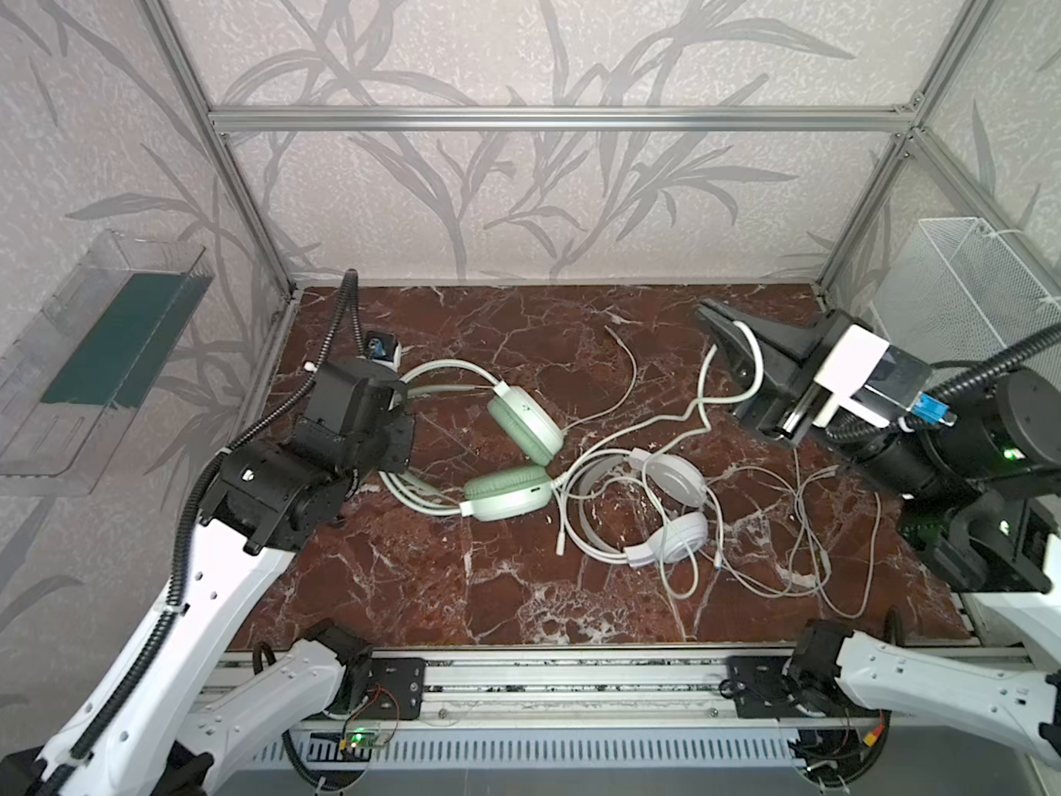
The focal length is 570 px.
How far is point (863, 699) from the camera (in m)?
0.62
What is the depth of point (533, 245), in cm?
120.9
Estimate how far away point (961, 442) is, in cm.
34.6
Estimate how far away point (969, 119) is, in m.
0.88
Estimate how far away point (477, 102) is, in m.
0.96
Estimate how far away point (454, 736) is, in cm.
72.2
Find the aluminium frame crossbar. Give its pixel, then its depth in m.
(860, 119), 0.965 m
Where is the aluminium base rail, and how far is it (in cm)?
(683, 689), 76.7 cm
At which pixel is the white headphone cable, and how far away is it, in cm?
(766, 532), 89.3 cm
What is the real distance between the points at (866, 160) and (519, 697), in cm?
107.0
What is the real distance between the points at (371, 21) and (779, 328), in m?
0.79
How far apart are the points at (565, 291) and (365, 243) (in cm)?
43.6
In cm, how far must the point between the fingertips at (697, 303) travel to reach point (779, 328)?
5.7
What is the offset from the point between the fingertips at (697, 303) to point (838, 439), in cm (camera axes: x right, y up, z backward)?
9.5, -9.5, 1.2
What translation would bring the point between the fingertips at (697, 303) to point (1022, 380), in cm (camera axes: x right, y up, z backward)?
17.6, -5.0, 6.7
